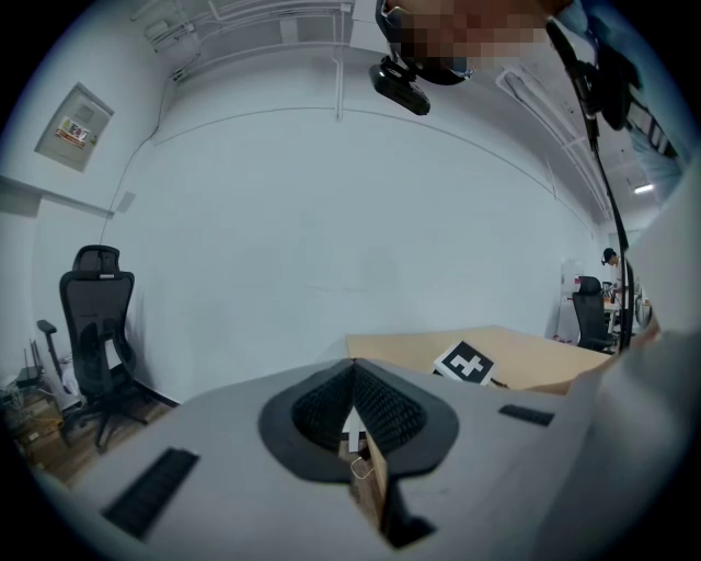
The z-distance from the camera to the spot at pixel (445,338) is 74 centimeters.
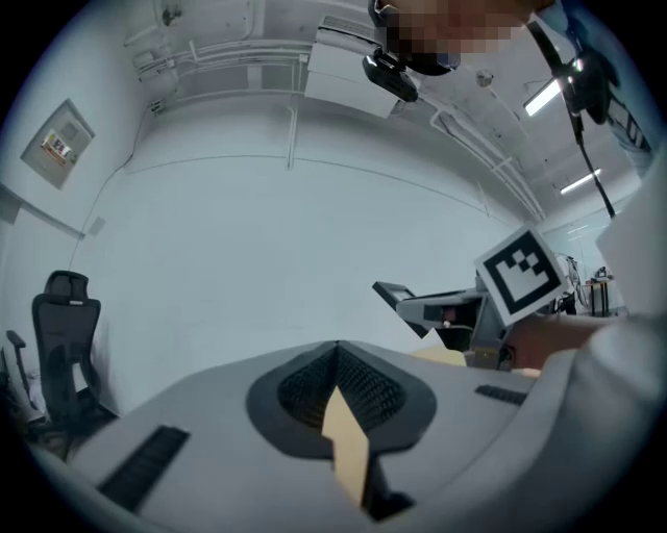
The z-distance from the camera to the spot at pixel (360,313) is 80 centimeters.
